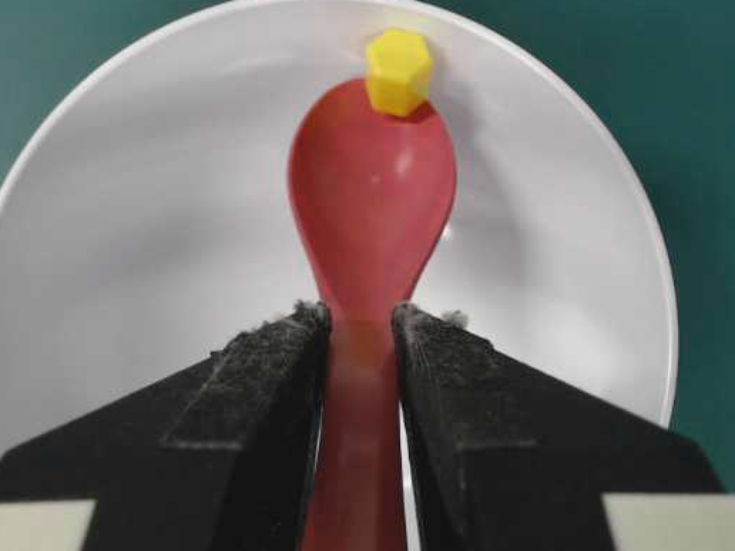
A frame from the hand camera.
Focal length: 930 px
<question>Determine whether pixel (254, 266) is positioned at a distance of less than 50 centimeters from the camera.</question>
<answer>yes</answer>
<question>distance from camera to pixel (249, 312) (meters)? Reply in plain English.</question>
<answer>The distance from the camera to pixel (249, 312) is 0.254 meters.</answer>
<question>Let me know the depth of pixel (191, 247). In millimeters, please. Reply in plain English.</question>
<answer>The z-distance from the camera to pixel (191, 247) is 247 millimeters.</answer>
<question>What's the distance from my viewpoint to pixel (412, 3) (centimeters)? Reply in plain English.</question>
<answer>Along the camera's viewing axis, pixel (412, 3) is 20.9 centimeters out.</answer>
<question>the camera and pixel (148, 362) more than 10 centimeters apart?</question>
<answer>yes</answer>
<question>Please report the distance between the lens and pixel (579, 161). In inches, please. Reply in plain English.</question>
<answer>Measured from the camera, pixel (579, 161) is 8.5 inches away.</answer>
